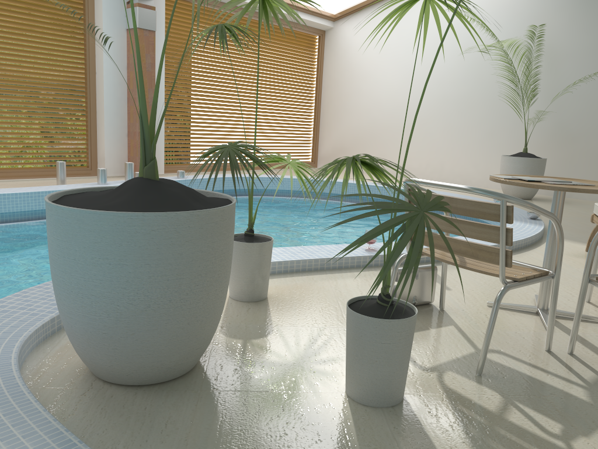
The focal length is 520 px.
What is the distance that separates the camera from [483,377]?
2037 mm

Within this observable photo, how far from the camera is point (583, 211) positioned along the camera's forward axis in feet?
22.9

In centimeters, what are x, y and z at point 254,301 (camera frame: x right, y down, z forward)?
(-24, 41, 275)

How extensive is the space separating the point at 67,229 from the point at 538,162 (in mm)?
7580

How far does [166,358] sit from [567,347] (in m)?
1.79

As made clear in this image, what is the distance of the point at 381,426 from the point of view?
5.45ft

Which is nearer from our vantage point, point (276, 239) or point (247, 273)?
point (247, 273)

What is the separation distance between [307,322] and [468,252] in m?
0.83

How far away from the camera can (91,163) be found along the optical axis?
25.8 feet

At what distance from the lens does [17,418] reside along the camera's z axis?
146cm

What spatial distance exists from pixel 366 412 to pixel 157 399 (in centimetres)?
70

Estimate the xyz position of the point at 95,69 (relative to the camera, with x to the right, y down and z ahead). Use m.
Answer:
(-3.01, -2.29, 7.66)

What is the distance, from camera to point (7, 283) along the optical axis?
11.8 ft

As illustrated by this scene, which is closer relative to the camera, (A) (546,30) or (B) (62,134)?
(B) (62,134)

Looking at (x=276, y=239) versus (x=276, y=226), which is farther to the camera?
(x=276, y=226)

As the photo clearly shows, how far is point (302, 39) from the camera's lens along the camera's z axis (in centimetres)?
1126

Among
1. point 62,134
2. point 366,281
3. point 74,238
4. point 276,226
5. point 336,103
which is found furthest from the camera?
point 336,103

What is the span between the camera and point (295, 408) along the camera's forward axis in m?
1.74

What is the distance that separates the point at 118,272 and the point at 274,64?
9751mm

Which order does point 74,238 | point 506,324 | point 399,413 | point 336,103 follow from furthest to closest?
point 336,103
point 506,324
point 399,413
point 74,238

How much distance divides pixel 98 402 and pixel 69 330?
10.4 inches

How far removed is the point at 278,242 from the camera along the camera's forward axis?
5.33 meters

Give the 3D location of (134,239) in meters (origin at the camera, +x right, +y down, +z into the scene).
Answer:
(-0.51, 0.05, 1.59)
